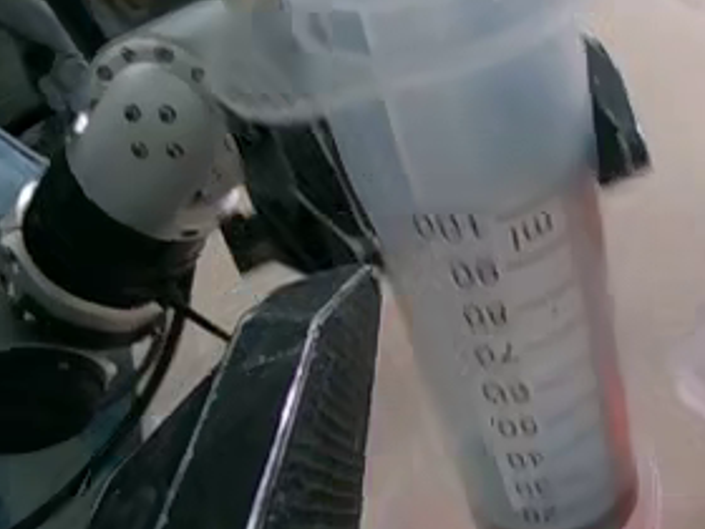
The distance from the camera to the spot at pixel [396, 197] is 153 mm.
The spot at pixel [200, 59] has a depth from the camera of 302 mm.
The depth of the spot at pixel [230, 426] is 71 mm.
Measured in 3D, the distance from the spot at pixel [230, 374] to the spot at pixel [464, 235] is 83 mm.
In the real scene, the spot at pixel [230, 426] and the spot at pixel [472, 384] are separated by 110 mm, point to point.
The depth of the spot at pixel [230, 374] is 77 mm.
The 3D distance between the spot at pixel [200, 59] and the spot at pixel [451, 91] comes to 179 mm.
